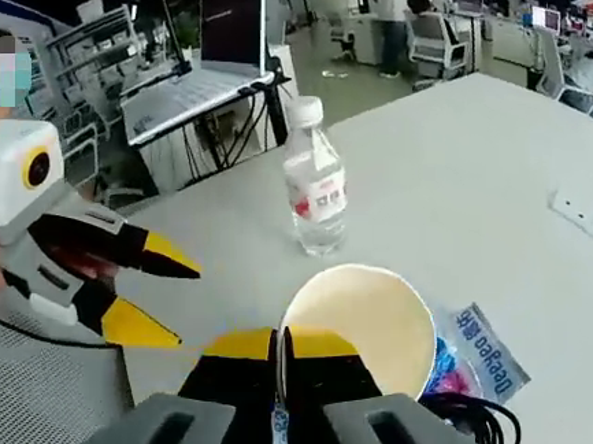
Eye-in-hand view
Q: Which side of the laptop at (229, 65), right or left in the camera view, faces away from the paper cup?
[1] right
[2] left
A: [2] left
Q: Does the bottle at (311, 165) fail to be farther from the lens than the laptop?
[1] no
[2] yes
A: [2] yes
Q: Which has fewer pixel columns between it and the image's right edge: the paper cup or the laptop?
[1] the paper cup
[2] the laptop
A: [1] the paper cup
